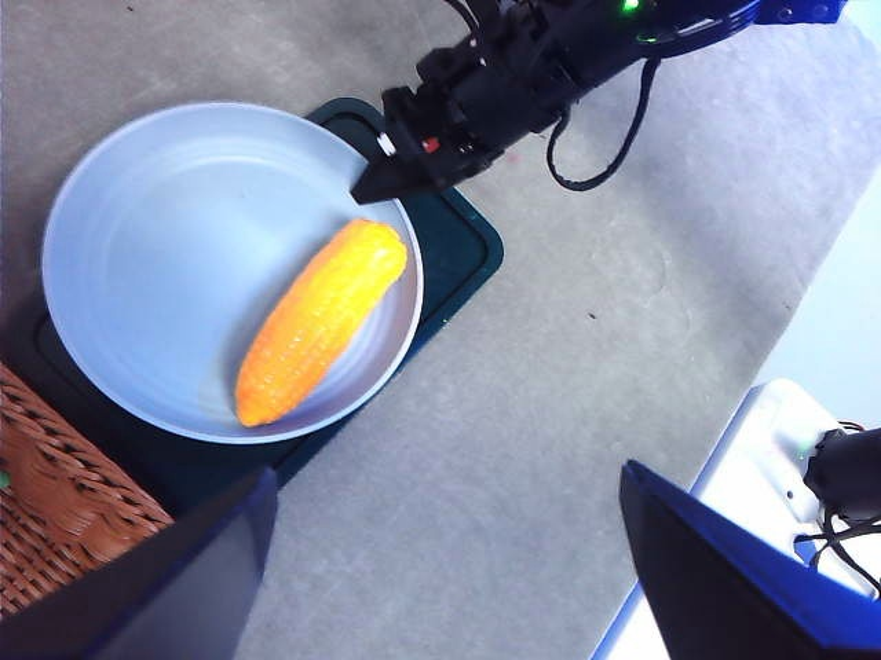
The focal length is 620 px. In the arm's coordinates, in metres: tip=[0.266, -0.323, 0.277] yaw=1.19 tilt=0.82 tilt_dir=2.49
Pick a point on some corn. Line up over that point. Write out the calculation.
Corn: pixel (321, 318)
Where the gripper would land: (328, 565)
Offset right in the picture ≈ -0.019 m
Offset up in the picture ≈ 0.123 m
Picture right, in the arm's axes = (cos(yaw), sin(yaw)) = (cos(1.19), sin(1.19)) = (0.372, 0.928)
Picture up, in the arm's axes = (-sin(yaw), cos(yaw)) = (-0.928, 0.372)
Move = offset right × picture right + offset up × picture up = -0.019 × (0.372, 0.928) + 0.123 × (-0.928, 0.372) = (-0.121, 0.028) m
Goal = tip + move = (0.266, -0.323) + (-0.121, 0.028) = (0.145, -0.295) m
Distance to move = √((-0.121)² + 0.028²) = 0.124 m
Lined up to begin with (within 0.02 m)? 0.124 ≥ 0.02, so no
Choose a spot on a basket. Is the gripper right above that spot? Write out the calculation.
Basket: pixel (54, 509)
Where the gripper would land: (328, 565)
Offset right in the picture ≈ -0.130 m
Offset up in the picture ≈ 0.021 m
Picture right, in the arm's axes = (cos(yaw), sin(yaw)) = (cos(1.19), sin(1.19)) = (0.372, 0.928)
Picture up, in the arm's axes = (-sin(yaw), cos(yaw)) = (-0.928, 0.372)
Move = offset right × picture right + offset up × picture up = -0.130 × (0.372, 0.928) + 0.021 × (-0.928, 0.372) = (-0.068, -0.113) m
Goal = tip + move = (0.266, -0.323) + (-0.068, -0.113) = (0.198, -0.436) m
Distance to move = √((-0.068)² + (-0.113)²) = 0.132 m
Lined up (within 0.02 m)? 0.132 ≥ 0.02, so no
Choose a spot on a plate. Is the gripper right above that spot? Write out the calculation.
Plate: pixel (165, 261)
Where the gripper would land: (328, 565)
Offset right in the picture ≈ -0.108 m
Offset up in the picture ≈ 0.164 m
Picture right, in the arm's axes = (cos(yaw), sin(yaw)) = (cos(1.19), sin(1.19)) = (0.372, 0.928)
Picture up, in the arm's axes = (-sin(yaw), cos(yaw)) = (-0.928, 0.372)
Move = offset right × picture right + offset up × picture up = -0.108 × (0.372, 0.928) + 0.164 × (-0.928, 0.372) = (-0.192, -0.039) m
Goal = tip + move = (0.266, -0.323) + (-0.192, -0.039) = (0.074, -0.362) m
Distance to move = √((-0.192)² + (-0.039)²) = 0.196 m
Lined up (within 0.02 m)? 0.196 ≥ 0.02, so no
